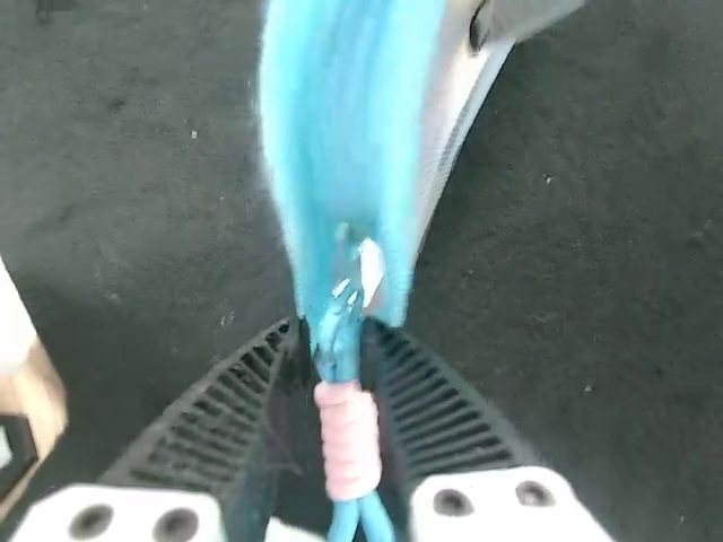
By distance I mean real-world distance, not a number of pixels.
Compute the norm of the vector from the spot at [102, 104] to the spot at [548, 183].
7.0 inches
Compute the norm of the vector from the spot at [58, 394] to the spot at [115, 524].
4.0 inches
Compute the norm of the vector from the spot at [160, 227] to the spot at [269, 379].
3.9 inches
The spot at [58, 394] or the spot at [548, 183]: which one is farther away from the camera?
the spot at [548, 183]
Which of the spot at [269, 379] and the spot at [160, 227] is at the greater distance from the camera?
the spot at [160, 227]
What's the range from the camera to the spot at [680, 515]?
6.2 inches
